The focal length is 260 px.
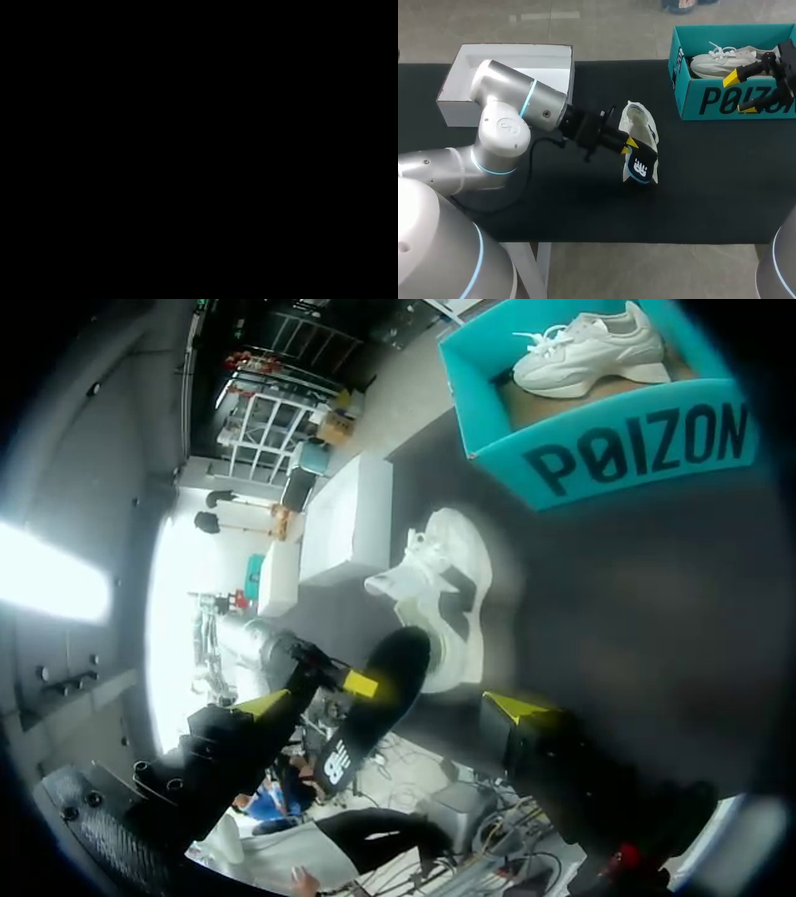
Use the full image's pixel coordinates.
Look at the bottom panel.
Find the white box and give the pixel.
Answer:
(350, 517)

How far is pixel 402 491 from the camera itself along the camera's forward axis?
0.582m

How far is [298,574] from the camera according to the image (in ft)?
3.981

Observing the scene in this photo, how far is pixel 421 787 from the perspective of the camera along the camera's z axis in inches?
55.68

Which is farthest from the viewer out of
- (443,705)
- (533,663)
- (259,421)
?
(259,421)

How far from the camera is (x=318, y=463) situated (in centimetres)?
336.2

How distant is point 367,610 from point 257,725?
580 mm

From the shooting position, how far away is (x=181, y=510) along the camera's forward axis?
3.507m

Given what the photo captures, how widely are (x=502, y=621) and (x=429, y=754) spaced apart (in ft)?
4.544

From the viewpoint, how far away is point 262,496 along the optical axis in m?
4.331

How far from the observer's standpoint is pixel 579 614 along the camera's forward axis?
262 mm

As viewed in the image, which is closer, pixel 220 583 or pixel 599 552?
pixel 599 552

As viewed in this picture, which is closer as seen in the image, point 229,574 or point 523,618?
point 523,618

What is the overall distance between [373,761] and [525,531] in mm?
2094

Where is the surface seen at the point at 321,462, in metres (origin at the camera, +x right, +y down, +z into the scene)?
(-0.993, -2.025, 3.376)

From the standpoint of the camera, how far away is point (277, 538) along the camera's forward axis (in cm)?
444.5

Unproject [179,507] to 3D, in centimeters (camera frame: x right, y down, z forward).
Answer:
(-387.8, -173.5, 347.9)

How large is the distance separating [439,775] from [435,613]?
142.6 cm
